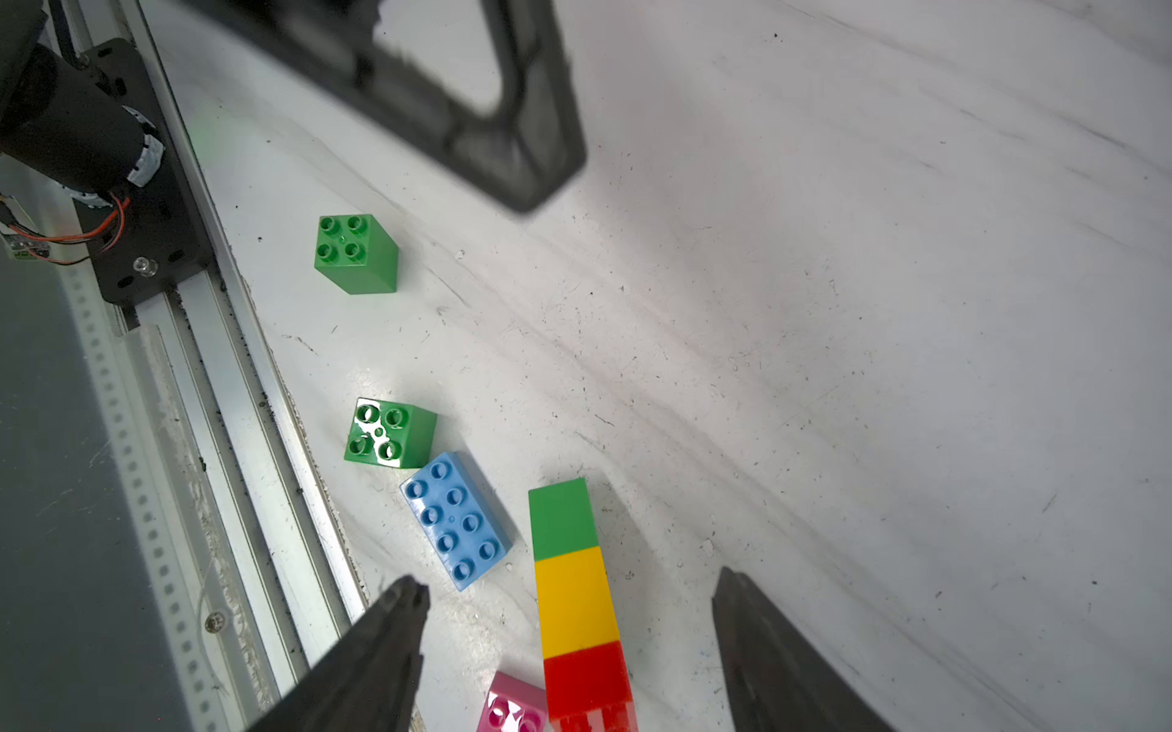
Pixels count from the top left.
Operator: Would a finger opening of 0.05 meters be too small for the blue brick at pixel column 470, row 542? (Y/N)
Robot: N.
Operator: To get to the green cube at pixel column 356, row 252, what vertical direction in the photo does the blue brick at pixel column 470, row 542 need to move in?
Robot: Up.
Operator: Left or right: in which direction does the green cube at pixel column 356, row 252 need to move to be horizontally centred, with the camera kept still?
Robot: Right.
